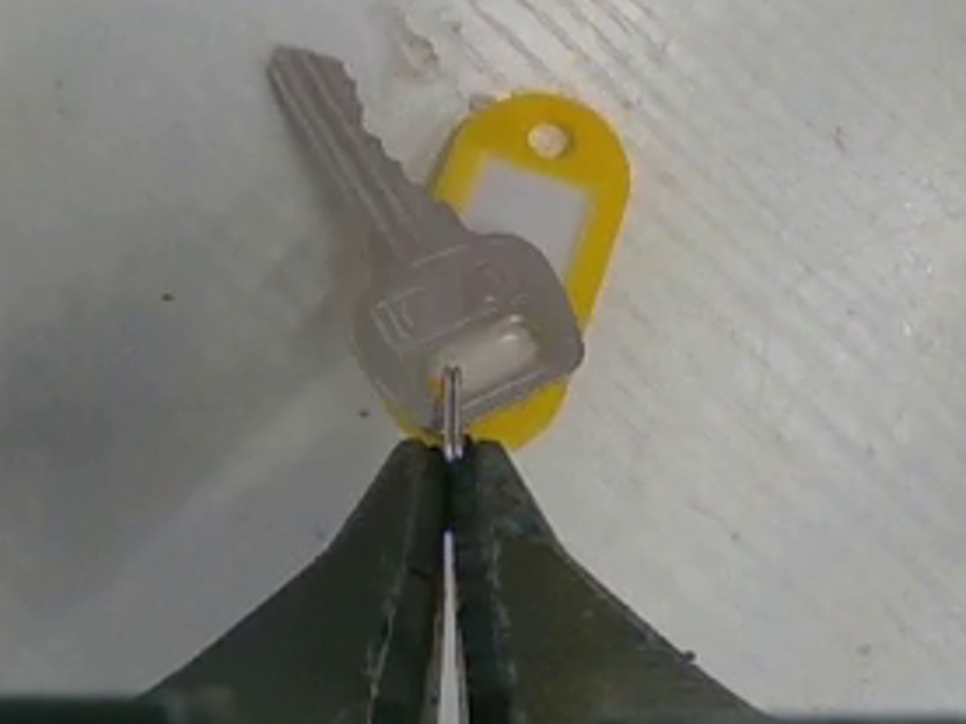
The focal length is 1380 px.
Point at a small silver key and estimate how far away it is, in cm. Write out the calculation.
Position in the image: (467, 302)
Edge pixels: (327, 57), (503, 407)
Apparent span = √((503 − 327)² + (407 − 57)²) = 392 px
Physical span ≈ 4.8 cm
Depth = focal length × physical span / apparent span = 1380 × 4.8 / 392 = 16.9 cm
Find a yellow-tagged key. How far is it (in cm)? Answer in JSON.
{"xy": [537, 166], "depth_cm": 17.0}
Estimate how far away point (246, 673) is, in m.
0.08
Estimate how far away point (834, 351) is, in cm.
17.9
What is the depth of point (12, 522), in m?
0.17
